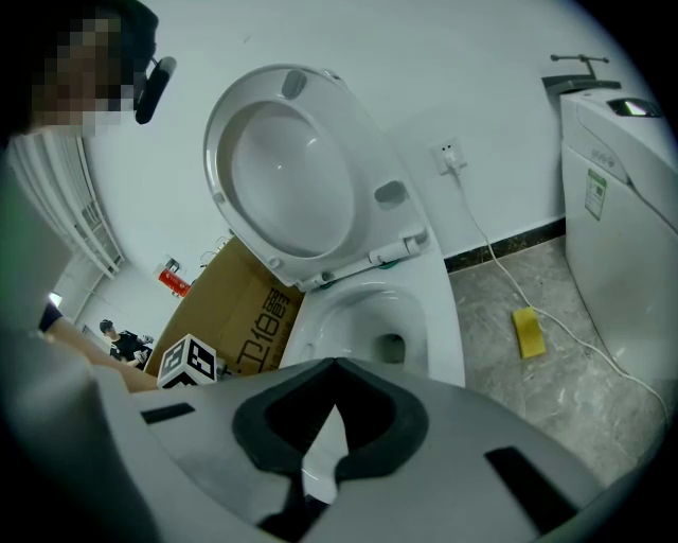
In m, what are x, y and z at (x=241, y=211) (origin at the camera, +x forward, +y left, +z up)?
(0.298, 0.212, 0.139)

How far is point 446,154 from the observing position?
30.6cm

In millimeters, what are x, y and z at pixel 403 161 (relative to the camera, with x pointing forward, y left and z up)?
(355, -169, 304)

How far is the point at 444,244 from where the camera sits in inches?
20.08

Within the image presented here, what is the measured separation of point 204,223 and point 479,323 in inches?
48.98

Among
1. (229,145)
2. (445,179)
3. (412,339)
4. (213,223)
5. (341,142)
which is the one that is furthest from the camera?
(213,223)

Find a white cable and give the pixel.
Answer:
(498, 266)

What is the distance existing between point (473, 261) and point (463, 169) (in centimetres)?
36.1

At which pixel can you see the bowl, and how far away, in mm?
(359, 318), 404 mm

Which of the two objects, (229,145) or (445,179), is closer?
(229,145)

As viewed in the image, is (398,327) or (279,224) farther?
(398,327)

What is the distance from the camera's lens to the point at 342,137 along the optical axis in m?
0.17

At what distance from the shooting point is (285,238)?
328 millimetres

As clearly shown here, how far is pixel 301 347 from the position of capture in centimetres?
35.0

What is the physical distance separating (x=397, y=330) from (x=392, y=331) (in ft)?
0.07

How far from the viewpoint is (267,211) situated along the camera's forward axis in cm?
29.4

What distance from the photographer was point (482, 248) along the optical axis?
473 millimetres

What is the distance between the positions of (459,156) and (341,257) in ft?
1.35

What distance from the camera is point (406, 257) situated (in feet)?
0.93
